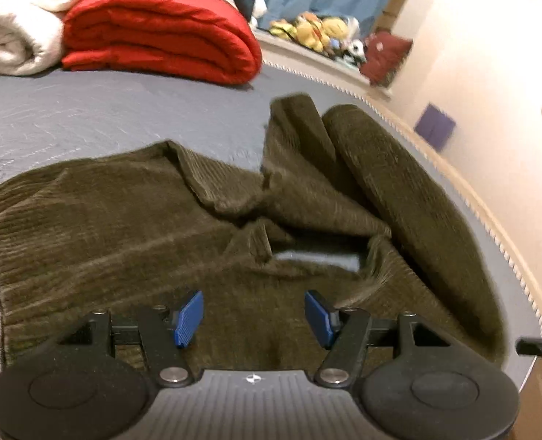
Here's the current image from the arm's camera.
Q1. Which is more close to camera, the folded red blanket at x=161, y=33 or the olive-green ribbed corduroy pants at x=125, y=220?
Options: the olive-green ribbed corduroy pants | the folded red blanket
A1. the olive-green ribbed corduroy pants

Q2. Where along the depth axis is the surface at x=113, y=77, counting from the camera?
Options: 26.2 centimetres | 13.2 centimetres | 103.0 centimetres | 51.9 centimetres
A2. 51.9 centimetres

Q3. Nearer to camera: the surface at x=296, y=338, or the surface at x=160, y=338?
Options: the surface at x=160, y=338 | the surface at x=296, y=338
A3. the surface at x=160, y=338

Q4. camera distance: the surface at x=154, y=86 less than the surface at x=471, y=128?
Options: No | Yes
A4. Yes

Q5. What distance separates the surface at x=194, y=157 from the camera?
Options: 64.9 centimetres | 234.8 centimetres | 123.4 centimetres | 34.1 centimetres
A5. 34.1 centimetres

